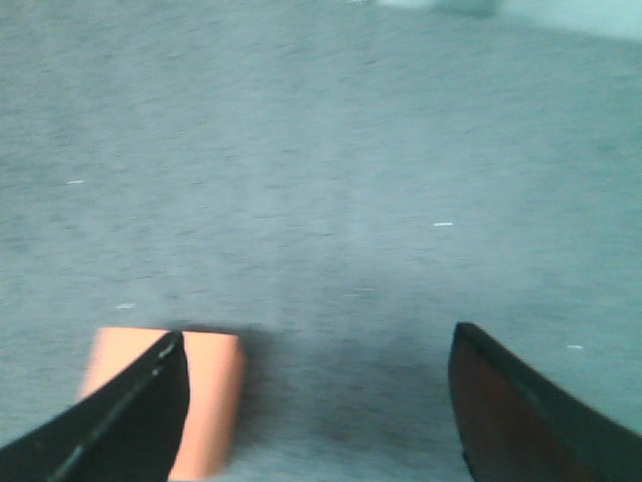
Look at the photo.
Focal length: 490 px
Seen from the camera, the spot at pixel (72, 24) lies at a depth of 378 millimetres.
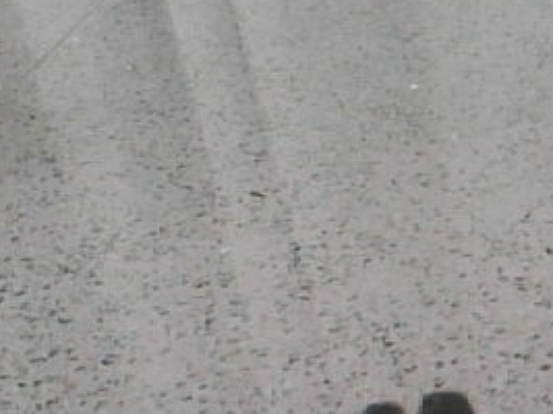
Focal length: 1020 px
Seen from the camera, the spot at pixel (527, 96) lies at a depth of 379 millimetres.
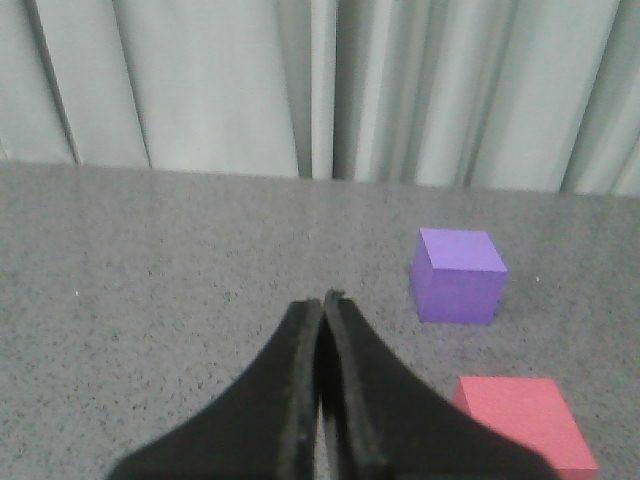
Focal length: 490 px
Seen from the camera, the spot at pixel (569, 328) lies at a depth of 429 millimetres.
